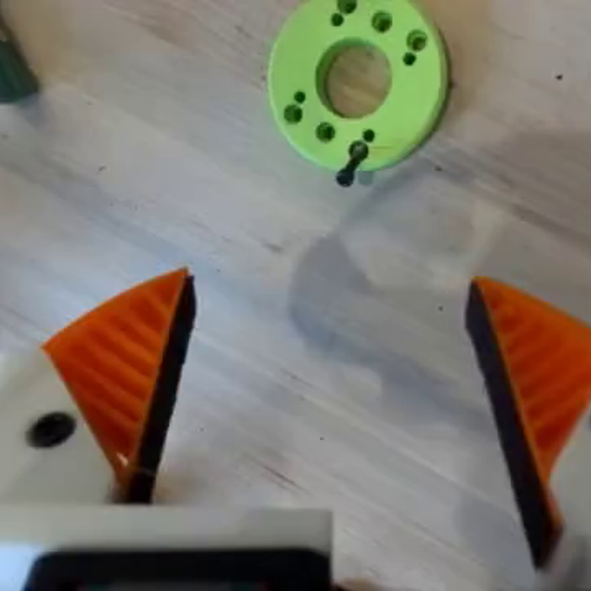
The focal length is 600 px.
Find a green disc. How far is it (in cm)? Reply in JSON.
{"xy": [399, 100], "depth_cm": 28.9}
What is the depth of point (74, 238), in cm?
36.6
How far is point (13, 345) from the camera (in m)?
0.391
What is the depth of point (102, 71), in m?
0.342
